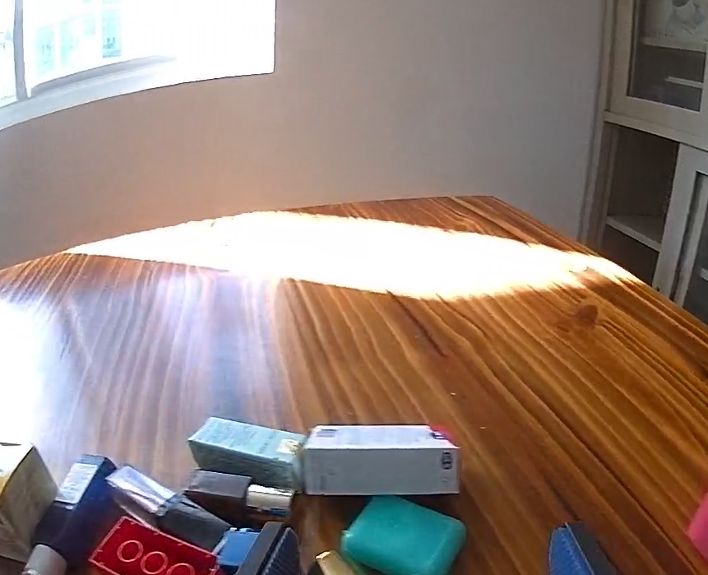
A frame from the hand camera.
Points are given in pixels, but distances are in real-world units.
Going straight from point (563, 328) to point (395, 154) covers 98.1 cm.
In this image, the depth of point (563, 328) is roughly 41.3 cm.
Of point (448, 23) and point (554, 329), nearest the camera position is point (554, 329).
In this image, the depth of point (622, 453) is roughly 26.6 cm.
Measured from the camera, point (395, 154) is 131.0 cm away.
